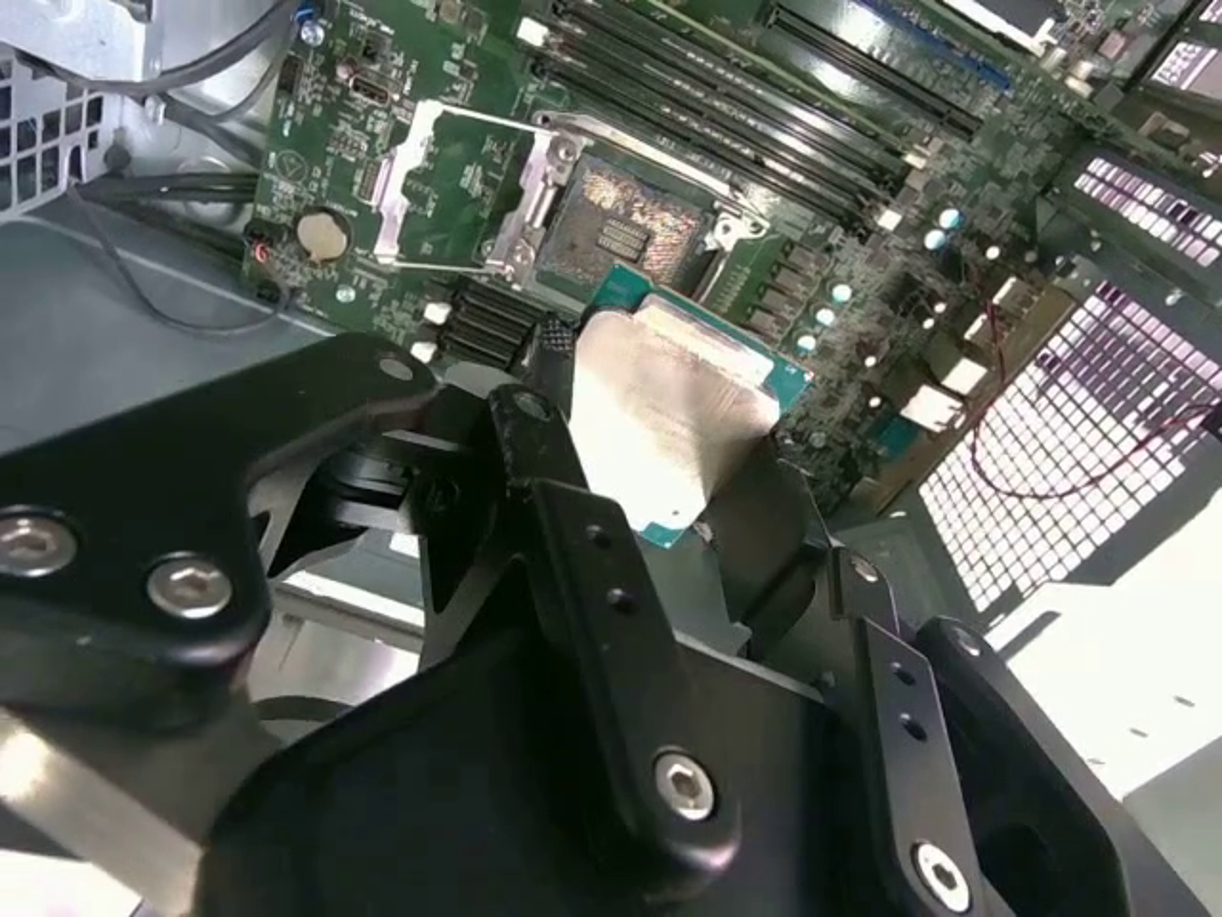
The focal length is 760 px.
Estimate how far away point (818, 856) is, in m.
0.07
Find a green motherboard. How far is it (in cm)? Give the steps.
Position in the image: (829, 170)
Endpoints: (258, 252), (1039, 252)
Apparent size = 1039 - 258 = 781 px
Actual size ≈ 32.4 cm
Depth = focal length × actual size / apparent size = 760 × 32.4 / 781 = 31.5 cm
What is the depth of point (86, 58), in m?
0.20
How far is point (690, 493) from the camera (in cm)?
15.8
